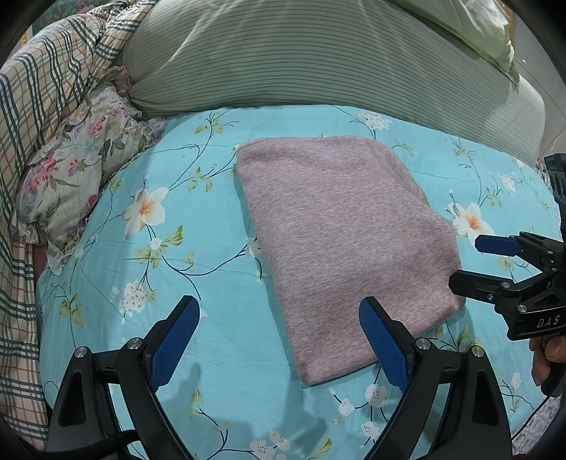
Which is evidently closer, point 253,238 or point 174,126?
point 253,238

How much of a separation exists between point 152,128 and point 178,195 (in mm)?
266

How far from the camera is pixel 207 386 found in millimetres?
183

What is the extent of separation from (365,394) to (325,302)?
0.12m

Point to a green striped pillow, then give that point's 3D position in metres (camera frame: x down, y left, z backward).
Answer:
[300,61], at (-0.350, -0.043, -0.326)

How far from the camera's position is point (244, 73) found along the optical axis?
0.35 meters

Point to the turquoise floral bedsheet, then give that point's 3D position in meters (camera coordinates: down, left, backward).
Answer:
[148,283], at (0.062, 0.174, -0.249)

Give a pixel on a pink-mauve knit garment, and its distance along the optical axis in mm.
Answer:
(339, 240), 226 mm

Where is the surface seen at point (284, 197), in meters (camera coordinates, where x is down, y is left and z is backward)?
(-0.047, -0.006, -0.253)

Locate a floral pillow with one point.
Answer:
(78, 166)

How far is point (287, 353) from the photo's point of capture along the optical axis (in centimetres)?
20.5

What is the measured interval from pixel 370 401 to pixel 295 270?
0.548 feet

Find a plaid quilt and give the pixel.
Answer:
(42, 88)

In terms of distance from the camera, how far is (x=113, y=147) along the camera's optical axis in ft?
1.10

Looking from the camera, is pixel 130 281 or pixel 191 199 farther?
pixel 191 199

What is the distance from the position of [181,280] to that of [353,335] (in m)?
0.21

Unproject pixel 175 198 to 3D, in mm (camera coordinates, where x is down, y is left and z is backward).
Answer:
(-63, 169, -322)

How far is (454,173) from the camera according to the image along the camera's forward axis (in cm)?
31.8

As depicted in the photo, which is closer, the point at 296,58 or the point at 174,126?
the point at 296,58

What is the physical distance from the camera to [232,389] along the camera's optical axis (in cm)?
18.3

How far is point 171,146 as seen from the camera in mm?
383

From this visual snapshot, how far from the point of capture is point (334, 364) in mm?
174
